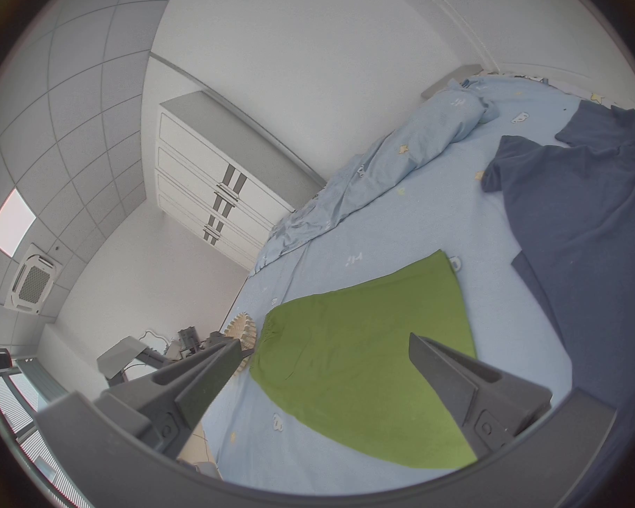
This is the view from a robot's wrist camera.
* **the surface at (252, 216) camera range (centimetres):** 167.2
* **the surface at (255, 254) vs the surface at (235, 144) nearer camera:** surface at (235, 144)
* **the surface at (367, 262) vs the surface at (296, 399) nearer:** surface at (296, 399)
